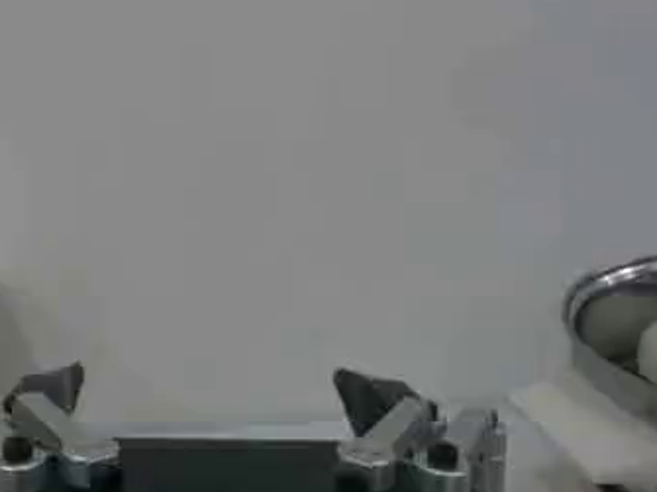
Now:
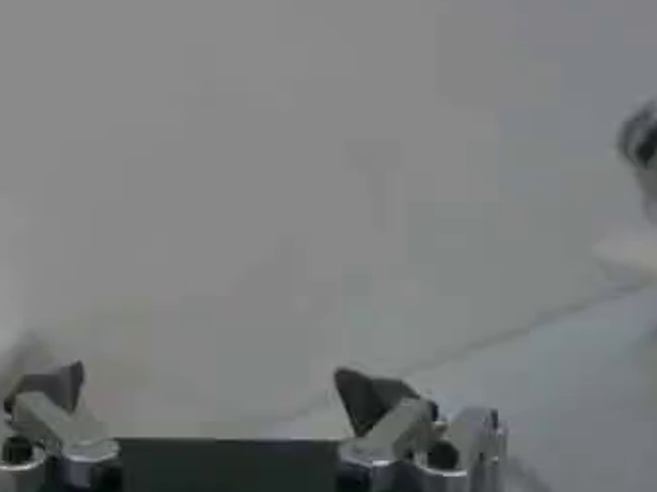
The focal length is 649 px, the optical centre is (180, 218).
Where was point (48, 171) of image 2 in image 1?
[56, 144]
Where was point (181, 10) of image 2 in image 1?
[222, 33]
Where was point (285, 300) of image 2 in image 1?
[240, 322]
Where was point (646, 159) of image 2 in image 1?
[579, 325]
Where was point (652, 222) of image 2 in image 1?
[567, 386]
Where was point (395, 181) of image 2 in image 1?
[370, 245]
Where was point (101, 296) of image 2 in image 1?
[73, 272]
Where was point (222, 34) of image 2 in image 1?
[254, 66]
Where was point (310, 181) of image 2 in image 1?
[294, 223]
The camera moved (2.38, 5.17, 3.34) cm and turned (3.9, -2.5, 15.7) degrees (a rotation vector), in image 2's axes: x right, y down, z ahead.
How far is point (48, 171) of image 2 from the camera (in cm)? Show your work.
In image 1: (56, 144)
Lens distortion: small
Without the rotation = (56, 144) rotated by (-3.9, 2.5, -15.7) degrees = (76, 220)
Shift in y = 220 - 171 = 49 px
Pixels from centre = 220 - 218 = 2 px
Depth = (focal length × move down - pixels from centre × move ahead) / shift = (649 × 5.17 - 2 × 3.34) / 49 = (3355.33 - 6.68) / 49 = 3348.65 / 49 = 68.3 cm
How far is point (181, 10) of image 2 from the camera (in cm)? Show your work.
In image 1: (222, 33)
Lens distortion: small
Without the rotation = (222, 33) rotated by (-3.9, 2.5, -15.7) degrees = (204, 71)
Shift in y = 71 - 10 = 61 px
Pixels from centre = 71 - 218 = -147 px
Depth = (focal length × move down - pixels from centre × move ahead) / shift = (649 × 5.17 - (-147) × 3.34) / 61 = (3355.33 - (-490.98)) / 61 = 3846.31 / 61 = 63.1 cm
